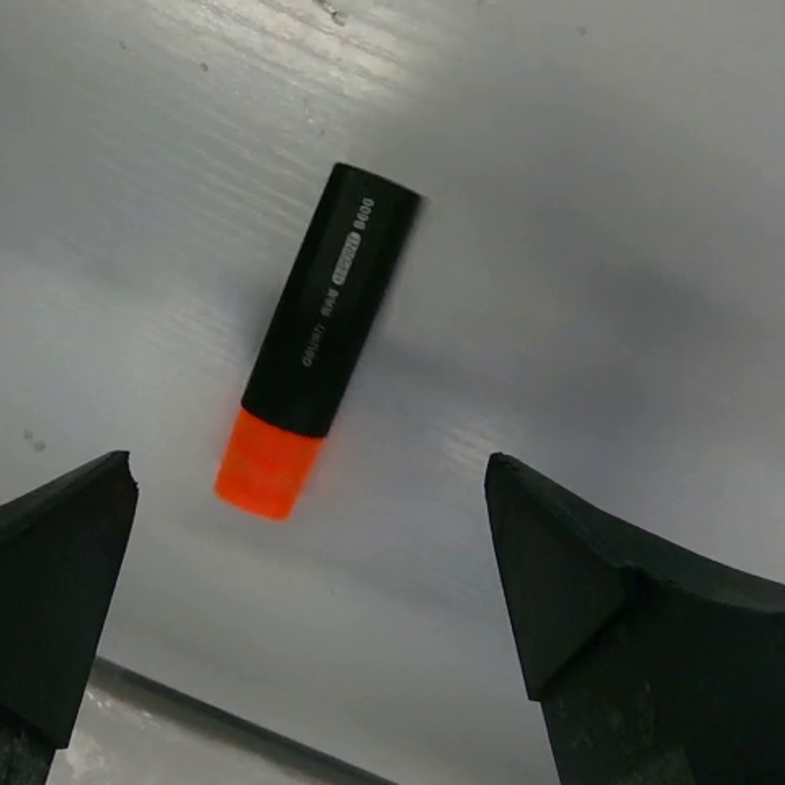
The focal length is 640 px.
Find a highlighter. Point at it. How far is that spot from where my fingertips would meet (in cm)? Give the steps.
Where the fingertips would meet: pixel (308, 470), depth ~ 14.9 cm
Highlighter: pixel (363, 216), depth ~ 16.2 cm
Forward = object depth - fingertip depth = 16.2 - 14.9 = 1.3 cm
Right of the fingertips ~ 1.4 cm
Down from the fingertips ~ -6.2 cm
Total distance = sqrt(forward**2 + right**2 + down**2) = sqrt(1.3**2 + 1.4**2 + (-6.2)**2) = 6.5 cm
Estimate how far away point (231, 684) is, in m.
0.25
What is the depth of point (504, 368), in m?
0.18
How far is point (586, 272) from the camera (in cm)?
17.1
